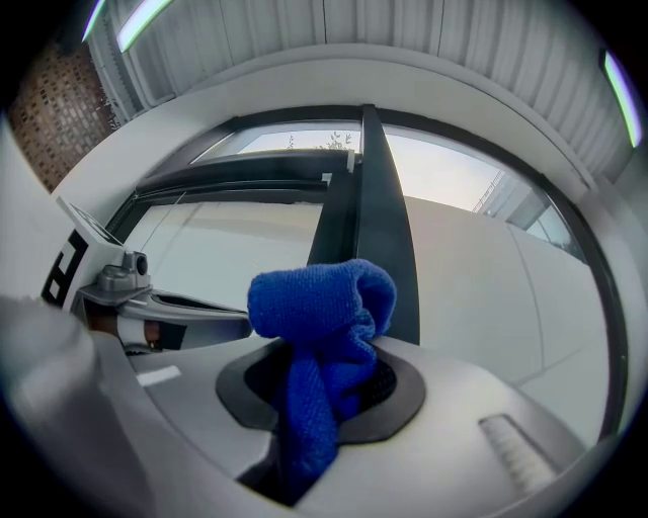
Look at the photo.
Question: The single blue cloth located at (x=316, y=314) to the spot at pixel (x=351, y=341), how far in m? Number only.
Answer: 0.026

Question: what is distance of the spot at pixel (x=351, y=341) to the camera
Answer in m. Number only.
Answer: 0.072

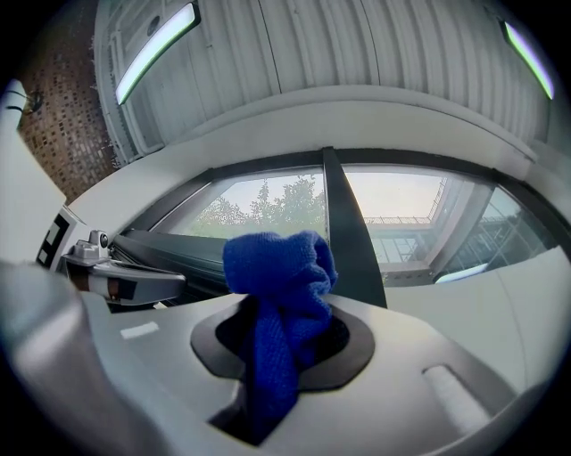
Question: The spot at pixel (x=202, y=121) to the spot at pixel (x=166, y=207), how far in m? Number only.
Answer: 0.939

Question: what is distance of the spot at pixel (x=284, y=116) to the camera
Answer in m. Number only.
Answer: 0.683

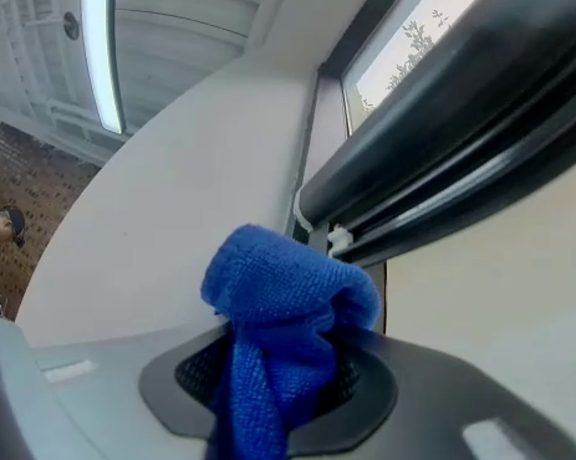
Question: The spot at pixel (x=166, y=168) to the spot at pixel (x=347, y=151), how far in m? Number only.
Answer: 0.241

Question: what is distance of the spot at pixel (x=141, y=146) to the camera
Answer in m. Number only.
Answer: 0.222

